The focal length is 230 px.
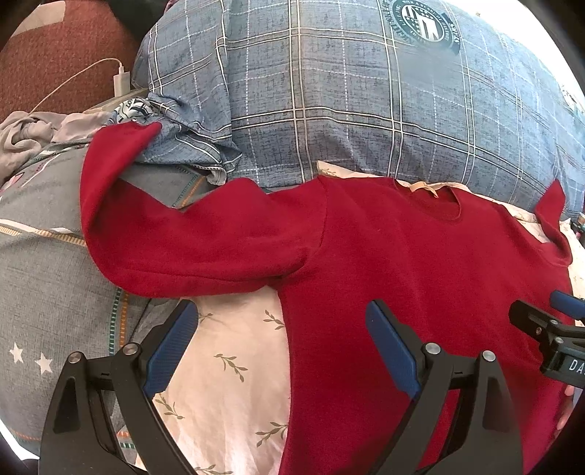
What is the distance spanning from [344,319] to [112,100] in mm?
517

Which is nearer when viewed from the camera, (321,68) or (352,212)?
(352,212)

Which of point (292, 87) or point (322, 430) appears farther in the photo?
point (292, 87)

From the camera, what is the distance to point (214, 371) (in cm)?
12.2

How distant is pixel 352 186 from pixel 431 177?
0.551 feet

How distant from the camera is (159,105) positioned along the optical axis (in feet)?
0.850

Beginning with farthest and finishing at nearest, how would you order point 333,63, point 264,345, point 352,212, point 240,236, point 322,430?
1. point 333,63
2. point 352,212
3. point 240,236
4. point 264,345
5. point 322,430

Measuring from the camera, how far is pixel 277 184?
1.127ft

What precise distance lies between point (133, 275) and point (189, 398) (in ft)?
0.312

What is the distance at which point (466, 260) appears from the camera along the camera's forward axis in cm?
15.9

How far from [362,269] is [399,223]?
0.263 ft

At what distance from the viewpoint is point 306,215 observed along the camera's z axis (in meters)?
0.215

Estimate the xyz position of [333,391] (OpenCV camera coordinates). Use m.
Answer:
(0.029, 0.085, 0.103)

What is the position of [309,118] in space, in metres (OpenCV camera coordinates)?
(0.039, -0.173, 0.289)

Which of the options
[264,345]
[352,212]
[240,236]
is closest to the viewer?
[264,345]

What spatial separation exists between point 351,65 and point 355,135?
11.7cm

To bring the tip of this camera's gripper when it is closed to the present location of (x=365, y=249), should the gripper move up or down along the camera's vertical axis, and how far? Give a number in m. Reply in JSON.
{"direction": "up", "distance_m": 0.027}

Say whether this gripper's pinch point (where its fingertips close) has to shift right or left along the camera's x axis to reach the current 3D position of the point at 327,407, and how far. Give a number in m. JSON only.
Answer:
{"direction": "right", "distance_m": 0.025}

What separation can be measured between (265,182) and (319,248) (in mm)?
202

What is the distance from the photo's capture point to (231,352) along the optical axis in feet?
0.432

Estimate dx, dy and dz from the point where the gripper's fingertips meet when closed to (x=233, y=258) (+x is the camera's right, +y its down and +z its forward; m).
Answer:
(-0.034, -0.021, 0.026)

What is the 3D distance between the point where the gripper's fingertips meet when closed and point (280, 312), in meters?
0.030

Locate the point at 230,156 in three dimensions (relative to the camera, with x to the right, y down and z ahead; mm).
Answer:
(-80, -129, 330)

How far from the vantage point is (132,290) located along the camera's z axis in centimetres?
13.7

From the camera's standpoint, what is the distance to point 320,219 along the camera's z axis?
20.8 centimetres

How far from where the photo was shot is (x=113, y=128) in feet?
0.669

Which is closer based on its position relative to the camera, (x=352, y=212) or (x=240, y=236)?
(x=240, y=236)
